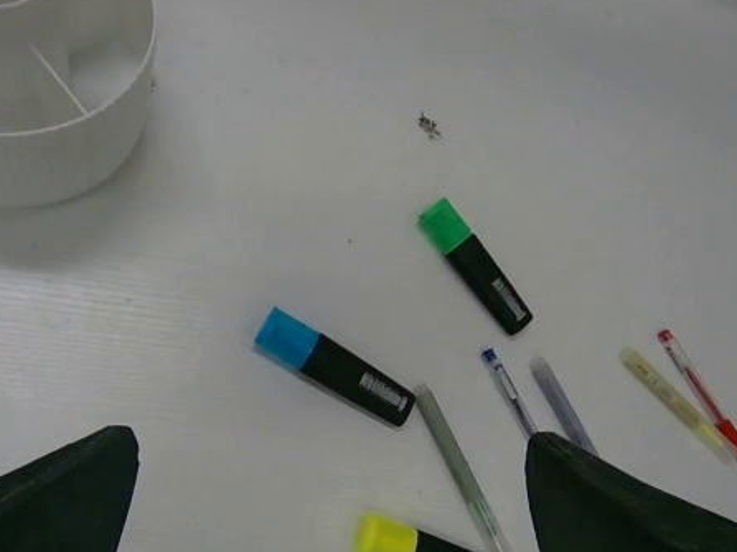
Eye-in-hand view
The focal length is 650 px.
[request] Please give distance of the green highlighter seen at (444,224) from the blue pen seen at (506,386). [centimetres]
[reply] 11.6
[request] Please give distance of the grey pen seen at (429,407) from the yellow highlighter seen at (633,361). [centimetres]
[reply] 17.3
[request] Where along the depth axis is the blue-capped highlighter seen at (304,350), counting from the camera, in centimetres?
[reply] 37.8
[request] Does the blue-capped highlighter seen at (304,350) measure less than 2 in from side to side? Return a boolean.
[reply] true
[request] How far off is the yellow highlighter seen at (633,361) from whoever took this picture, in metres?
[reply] 0.472
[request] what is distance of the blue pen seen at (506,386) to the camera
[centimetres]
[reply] 43.2
